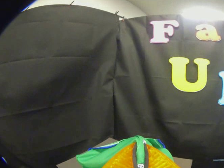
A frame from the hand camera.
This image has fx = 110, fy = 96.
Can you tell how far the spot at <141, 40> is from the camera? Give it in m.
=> About 0.92 m.
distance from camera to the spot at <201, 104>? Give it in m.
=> About 0.61 m.
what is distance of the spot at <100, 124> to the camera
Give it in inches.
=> About 35 in.
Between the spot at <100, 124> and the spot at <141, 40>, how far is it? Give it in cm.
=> About 93 cm.
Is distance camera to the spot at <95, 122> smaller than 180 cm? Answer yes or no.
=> Yes.
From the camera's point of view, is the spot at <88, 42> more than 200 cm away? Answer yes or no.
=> No.
